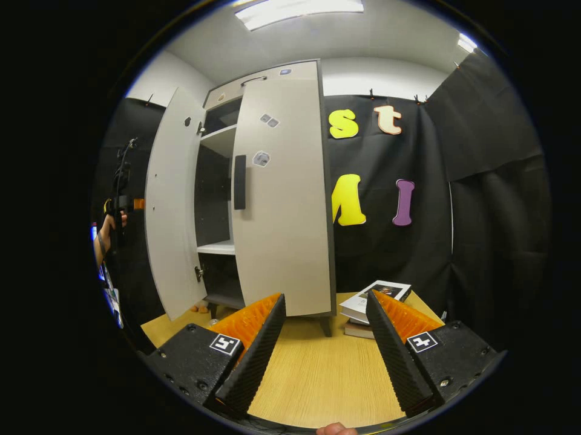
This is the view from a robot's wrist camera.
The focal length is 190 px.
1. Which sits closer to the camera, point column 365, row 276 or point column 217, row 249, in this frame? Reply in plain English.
Of point column 365, row 276 and point column 217, row 249, the lower depth value goes to point column 217, row 249.
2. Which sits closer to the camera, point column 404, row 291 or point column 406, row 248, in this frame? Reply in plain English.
Of point column 404, row 291 and point column 406, row 248, the lower depth value goes to point column 404, row 291.
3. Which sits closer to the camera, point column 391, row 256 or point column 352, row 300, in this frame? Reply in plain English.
Of point column 391, row 256 and point column 352, row 300, the lower depth value goes to point column 352, row 300.
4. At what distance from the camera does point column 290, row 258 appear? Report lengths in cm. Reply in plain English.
Seen from the camera, point column 290, row 258 lies at a depth of 42.6 centimetres.
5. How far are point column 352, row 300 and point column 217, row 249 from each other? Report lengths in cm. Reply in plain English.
Going straight from point column 352, row 300 to point column 217, row 249 covers 49.2 centimetres.
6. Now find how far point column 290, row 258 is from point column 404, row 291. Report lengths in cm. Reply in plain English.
Measured point to point, point column 404, row 291 and point column 290, row 258 are 42.5 centimetres apart.
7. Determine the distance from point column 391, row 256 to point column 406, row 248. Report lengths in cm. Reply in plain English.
The vector from point column 391, row 256 to point column 406, row 248 has a length of 11.1 centimetres.
